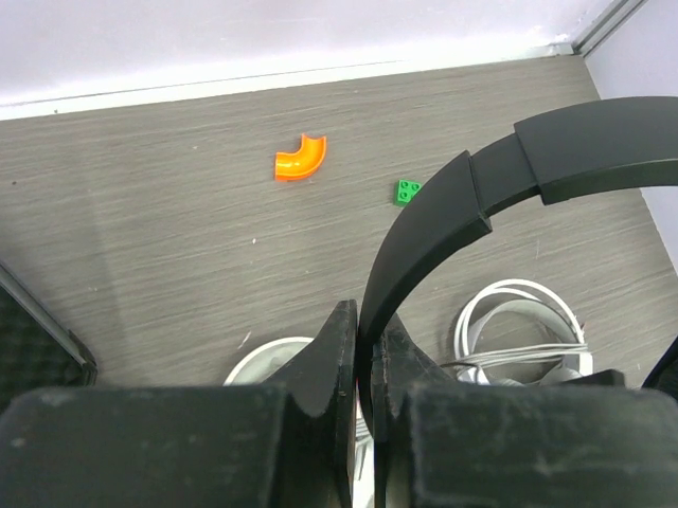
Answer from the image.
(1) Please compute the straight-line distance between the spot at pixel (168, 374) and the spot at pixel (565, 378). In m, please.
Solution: 0.477 m
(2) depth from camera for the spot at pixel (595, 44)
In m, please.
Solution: 0.785 m
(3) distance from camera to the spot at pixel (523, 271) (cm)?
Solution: 65.0 cm
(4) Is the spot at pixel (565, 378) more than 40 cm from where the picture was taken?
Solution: yes
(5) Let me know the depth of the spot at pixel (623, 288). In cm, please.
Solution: 67.6 cm
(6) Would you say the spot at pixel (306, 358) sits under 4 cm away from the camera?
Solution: no
